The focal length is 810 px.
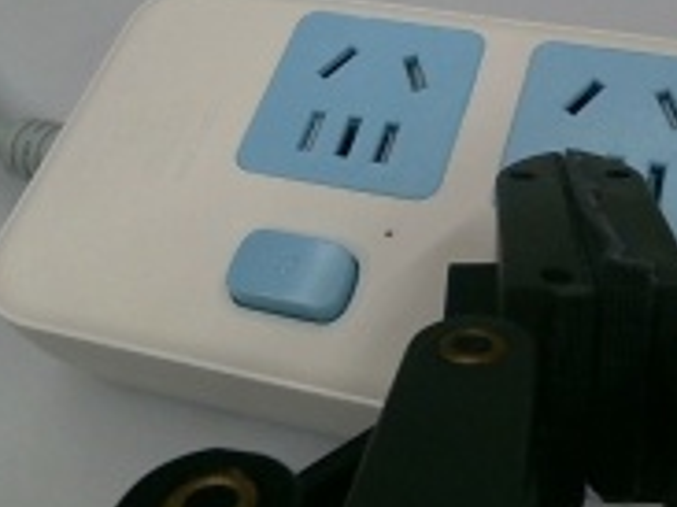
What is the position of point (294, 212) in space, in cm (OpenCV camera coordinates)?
(-0.6, -0.6, 12.5)

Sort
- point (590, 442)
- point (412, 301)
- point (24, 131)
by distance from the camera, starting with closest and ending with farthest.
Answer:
1. point (590, 442)
2. point (412, 301)
3. point (24, 131)

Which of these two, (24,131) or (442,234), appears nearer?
(442,234)

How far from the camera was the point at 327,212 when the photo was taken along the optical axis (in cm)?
12.4

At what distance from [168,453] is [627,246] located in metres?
0.093

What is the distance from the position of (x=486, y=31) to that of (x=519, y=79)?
0.040ft

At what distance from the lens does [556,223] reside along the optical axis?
0.087 m

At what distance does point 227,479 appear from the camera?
0.064 metres

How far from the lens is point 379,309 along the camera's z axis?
0.376 ft

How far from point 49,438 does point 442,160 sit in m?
0.083

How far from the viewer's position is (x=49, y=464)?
14.9 cm

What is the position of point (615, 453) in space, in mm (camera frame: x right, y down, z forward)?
(28, 20, 78)

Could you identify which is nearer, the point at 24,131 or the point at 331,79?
the point at 331,79

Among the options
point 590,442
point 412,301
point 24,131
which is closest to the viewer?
point 590,442

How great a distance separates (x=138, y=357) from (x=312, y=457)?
0.031 m

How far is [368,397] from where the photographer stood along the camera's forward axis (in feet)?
0.360

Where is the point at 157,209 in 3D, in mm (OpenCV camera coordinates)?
(-27, -7, 132)

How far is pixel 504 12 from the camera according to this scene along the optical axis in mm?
172

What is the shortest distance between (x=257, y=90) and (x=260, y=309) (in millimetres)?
40

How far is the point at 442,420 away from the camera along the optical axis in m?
0.064

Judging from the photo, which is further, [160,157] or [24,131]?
[24,131]

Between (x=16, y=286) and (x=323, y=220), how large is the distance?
0.047 m

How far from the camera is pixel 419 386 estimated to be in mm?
68
